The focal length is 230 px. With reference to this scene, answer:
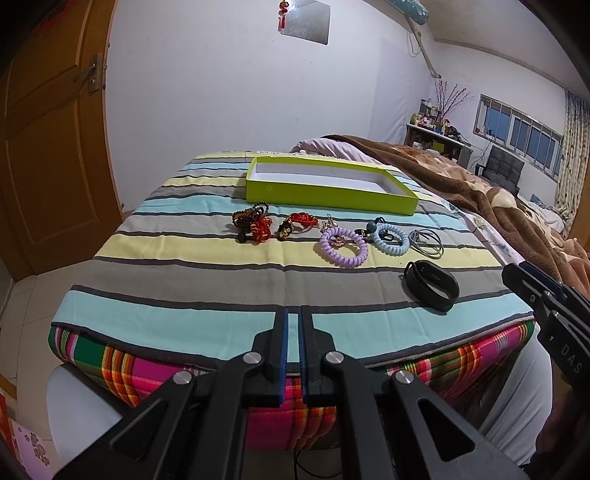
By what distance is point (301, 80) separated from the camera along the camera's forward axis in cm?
123.1

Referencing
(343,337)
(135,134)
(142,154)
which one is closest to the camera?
(343,337)

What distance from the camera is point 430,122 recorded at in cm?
195.4

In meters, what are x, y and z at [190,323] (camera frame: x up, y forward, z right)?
(-0.052, 0.151, -0.075)

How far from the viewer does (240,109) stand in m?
1.179

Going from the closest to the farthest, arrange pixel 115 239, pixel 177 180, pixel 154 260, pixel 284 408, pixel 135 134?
pixel 284 408
pixel 154 260
pixel 115 239
pixel 177 180
pixel 135 134

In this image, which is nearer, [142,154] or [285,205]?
[285,205]

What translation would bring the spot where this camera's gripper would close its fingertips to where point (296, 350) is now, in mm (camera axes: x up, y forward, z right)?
(-31, 16, 4)

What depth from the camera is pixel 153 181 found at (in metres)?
1.151

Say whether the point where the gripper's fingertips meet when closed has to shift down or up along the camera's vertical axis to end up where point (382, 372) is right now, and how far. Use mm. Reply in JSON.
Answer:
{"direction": "down", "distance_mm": 47}

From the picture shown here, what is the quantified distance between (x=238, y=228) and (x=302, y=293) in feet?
0.396

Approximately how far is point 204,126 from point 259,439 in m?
1.439

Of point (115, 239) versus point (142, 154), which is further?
point (142, 154)

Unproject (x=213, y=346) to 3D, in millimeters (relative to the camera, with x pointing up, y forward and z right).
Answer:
(-63, 139, -53)

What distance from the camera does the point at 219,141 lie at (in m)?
1.244

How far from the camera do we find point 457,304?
187 millimetres

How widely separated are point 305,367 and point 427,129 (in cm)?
275.8

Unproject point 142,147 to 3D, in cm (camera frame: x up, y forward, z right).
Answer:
(61.5, 99.8, -85.7)

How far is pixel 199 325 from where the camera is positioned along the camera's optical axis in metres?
0.152

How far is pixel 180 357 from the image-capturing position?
0.416 feet

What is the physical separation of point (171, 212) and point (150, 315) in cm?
18.0

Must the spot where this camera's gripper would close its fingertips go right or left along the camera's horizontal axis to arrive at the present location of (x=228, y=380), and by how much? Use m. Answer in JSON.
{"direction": "left", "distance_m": 0.021}

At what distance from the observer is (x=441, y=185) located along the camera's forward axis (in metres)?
0.689

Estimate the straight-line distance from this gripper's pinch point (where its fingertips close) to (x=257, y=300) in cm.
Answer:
5.6

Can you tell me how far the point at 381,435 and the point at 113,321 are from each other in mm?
194

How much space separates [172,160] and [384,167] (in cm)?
117.8

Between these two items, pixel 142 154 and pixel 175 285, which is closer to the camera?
pixel 175 285
